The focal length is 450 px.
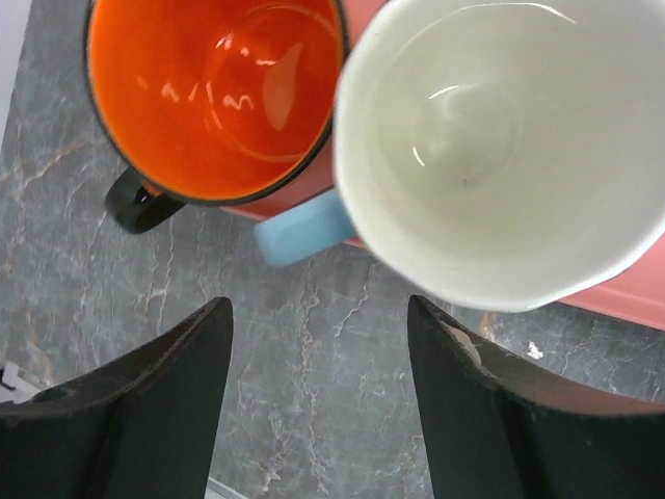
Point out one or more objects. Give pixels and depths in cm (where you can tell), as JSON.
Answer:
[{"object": "light blue cup", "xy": [521, 145]}, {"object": "orange cup", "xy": [209, 94], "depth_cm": 21.3}]

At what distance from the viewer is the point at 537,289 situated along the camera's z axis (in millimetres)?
109

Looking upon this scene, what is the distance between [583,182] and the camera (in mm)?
120

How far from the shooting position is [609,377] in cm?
22.9

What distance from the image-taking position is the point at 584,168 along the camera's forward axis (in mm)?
121

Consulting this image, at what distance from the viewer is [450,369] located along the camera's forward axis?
0.099 metres

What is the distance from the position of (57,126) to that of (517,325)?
10.74 inches

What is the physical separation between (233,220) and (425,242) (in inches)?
5.58

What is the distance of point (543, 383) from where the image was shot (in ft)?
0.261

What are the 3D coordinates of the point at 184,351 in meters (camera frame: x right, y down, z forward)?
(-0.032, 0.022, 0.097)

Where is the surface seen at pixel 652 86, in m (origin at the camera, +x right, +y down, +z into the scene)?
(0.071, -0.036, 0.101)

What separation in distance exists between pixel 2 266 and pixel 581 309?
0.340 m

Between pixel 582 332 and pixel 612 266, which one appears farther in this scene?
pixel 582 332

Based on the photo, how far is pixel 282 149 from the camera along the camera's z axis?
221mm

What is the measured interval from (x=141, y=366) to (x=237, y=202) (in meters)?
0.070

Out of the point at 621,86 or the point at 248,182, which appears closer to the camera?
the point at 621,86

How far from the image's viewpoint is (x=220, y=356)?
129 mm

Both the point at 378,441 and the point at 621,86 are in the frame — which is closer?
the point at 621,86
